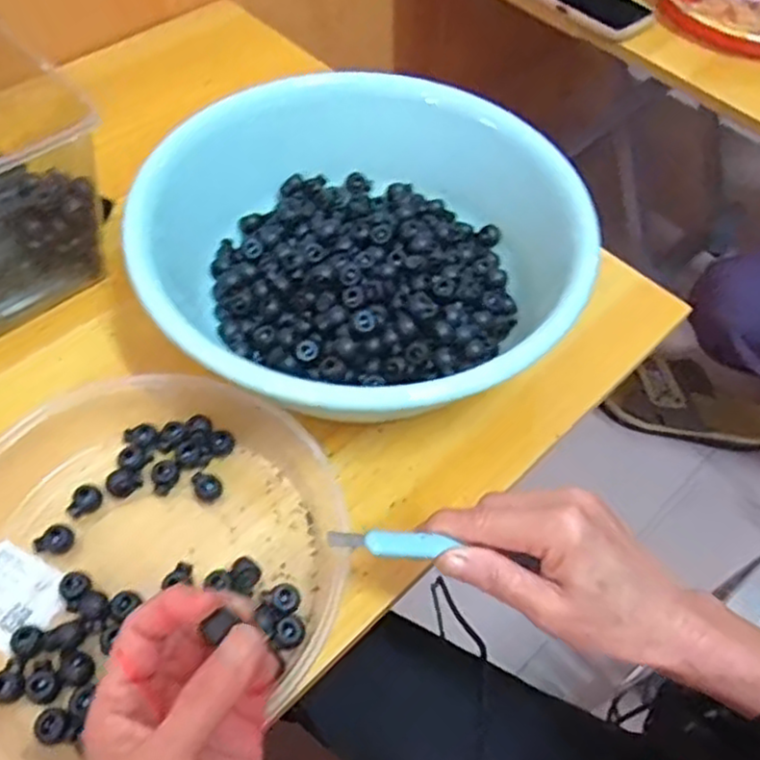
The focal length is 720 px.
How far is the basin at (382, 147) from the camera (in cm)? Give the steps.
Edge pixels: (122, 245), (601, 245)
True size ~ 33.0 cm
Apparent size = 601 - 122 = 479 px
Distance from the camera = focal length * true size / apparent size = 720 * 33.0 / 479 = 49.6 cm
